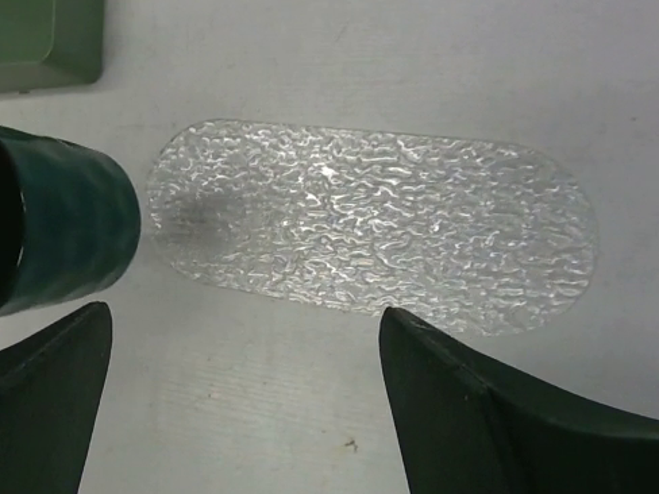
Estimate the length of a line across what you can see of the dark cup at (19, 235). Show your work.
True size ≈ 7.9 cm
Edge pixels: (6, 314), (37, 137)
Size in pixels = √((37 - 6)² + (314 - 137)²) = 180 px
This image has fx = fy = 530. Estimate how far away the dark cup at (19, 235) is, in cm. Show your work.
Depth = focal length × true size / size in pixels = 530 × 7.9 / 180 = 23.3 cm
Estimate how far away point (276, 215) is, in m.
0.36
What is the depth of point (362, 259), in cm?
34.3
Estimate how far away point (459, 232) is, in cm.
32.3
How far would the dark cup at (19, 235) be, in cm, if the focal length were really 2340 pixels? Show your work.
Depth = focal length × true size / size in pixels = 2340 × 7.9 / 180 = 102.7 cm
